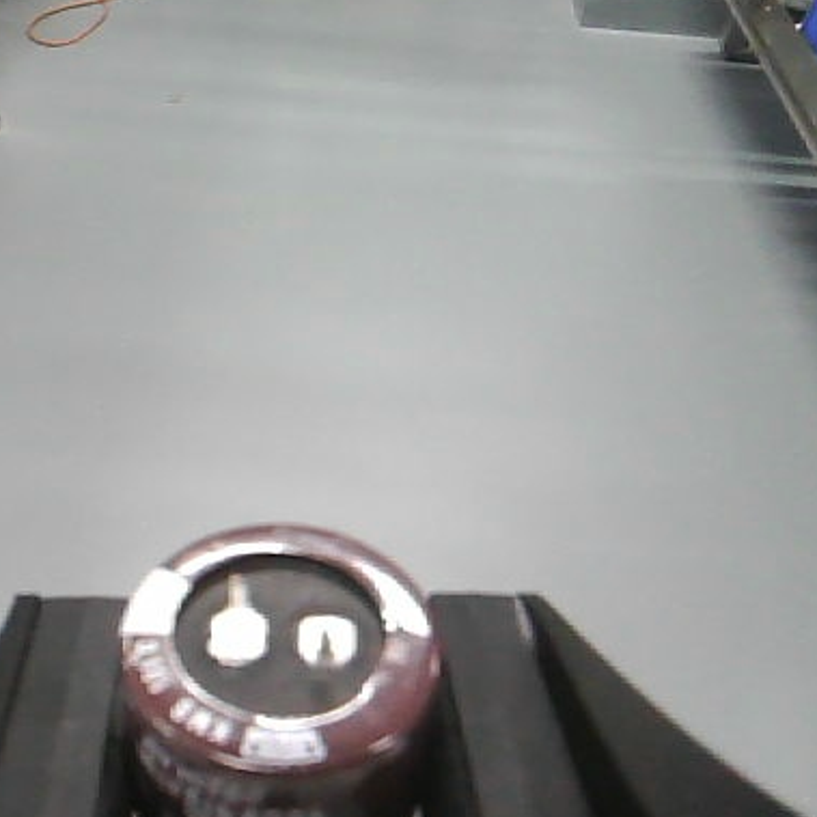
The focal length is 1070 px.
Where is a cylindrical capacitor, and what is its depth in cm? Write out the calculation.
Position in the image: (279, 645)
Endpoints: (132, 730), (419, 730)
Apparent size = 419 - 132 = 287 px
Physical size ≈ 2.9 cm
Distance = focal length · physical size / apparent size = 1070 · 2.9 / 287 = 10.8 cm
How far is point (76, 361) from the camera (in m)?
1.728
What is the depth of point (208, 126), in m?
2.277
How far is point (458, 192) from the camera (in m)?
2.126
